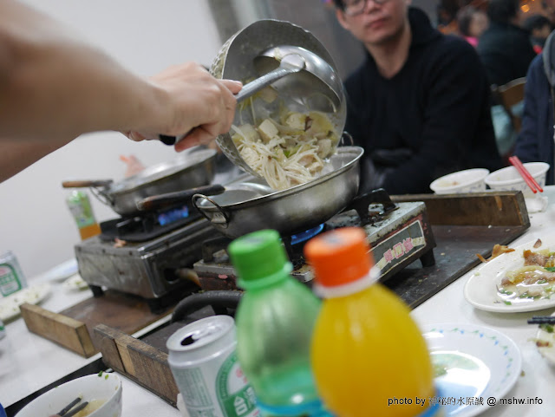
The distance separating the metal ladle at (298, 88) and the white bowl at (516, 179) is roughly 0.45 m.
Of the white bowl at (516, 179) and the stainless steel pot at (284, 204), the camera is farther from the white bowl.
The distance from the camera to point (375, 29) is 2.07 m.
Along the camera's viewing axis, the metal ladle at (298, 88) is 1.38 m out.
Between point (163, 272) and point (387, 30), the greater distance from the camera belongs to point (387, 30).
